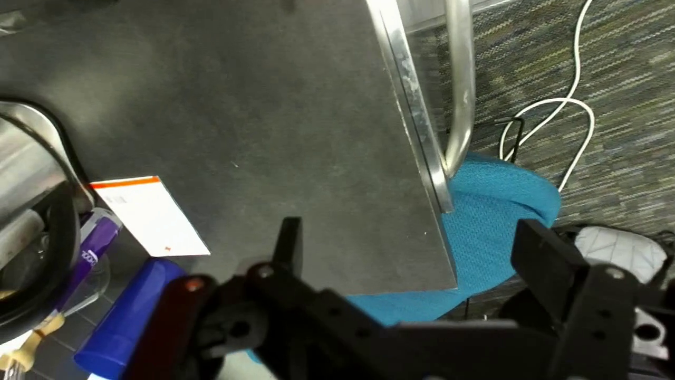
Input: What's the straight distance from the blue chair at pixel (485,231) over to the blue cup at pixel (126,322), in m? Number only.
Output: 0.930
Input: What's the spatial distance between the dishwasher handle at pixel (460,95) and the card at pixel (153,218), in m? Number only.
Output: 0.398
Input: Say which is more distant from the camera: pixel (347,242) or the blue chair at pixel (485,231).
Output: blue chair at pixel (485,231)
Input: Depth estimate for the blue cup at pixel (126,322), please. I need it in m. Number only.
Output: 0.487
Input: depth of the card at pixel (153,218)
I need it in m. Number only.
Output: 0.491
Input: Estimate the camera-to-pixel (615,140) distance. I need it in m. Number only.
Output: 1.312
